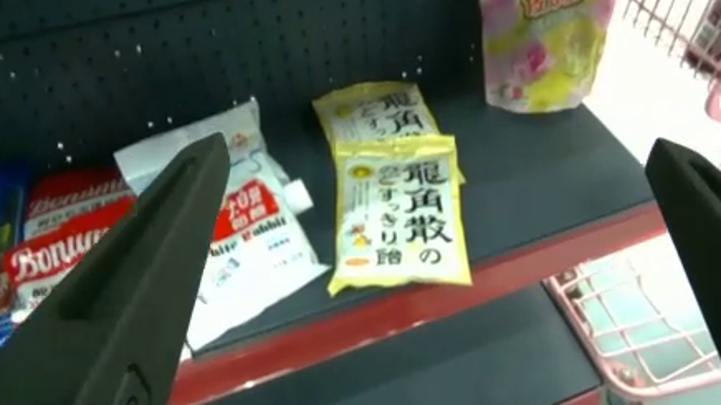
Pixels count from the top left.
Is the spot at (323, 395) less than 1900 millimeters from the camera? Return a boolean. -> True
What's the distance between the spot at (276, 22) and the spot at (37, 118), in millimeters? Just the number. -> 264
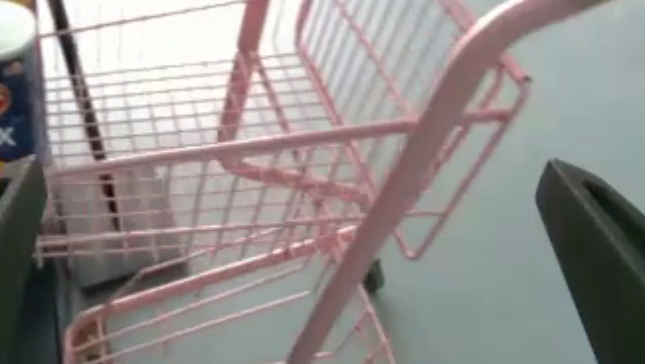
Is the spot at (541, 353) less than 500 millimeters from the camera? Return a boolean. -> False
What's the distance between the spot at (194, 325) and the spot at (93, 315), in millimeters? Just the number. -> 195
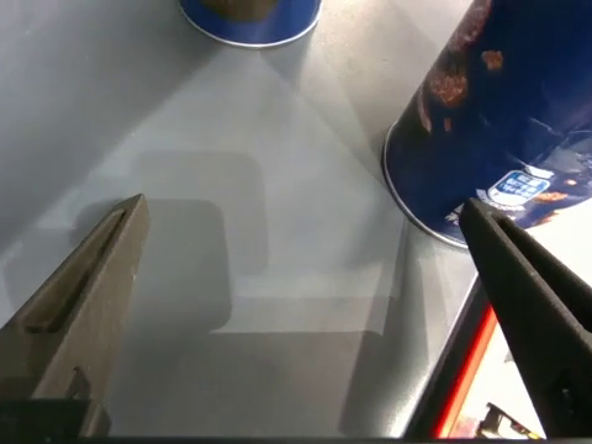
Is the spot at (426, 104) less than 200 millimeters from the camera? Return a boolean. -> True
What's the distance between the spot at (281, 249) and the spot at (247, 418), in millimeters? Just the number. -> 51
